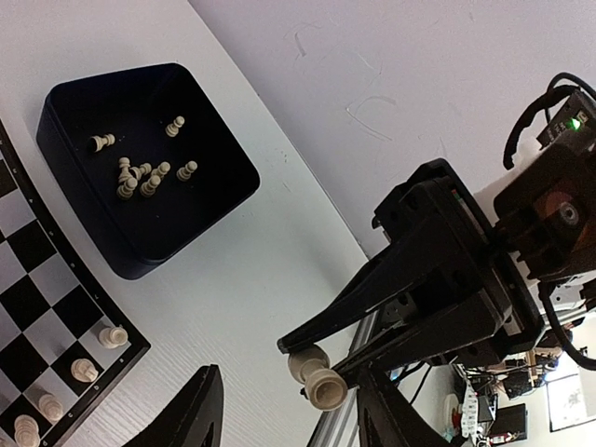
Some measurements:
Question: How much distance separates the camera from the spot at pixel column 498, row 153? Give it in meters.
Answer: 0.443 meters

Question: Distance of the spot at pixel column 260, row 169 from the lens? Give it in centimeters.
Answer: 46.4 centimeters

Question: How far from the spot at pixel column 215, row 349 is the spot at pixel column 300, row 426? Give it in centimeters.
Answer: 15.1 centimeters

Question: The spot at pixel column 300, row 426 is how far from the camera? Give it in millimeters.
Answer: 327 millimeters

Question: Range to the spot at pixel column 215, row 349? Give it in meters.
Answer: 0.295 meters

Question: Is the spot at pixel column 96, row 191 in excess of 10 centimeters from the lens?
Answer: yep

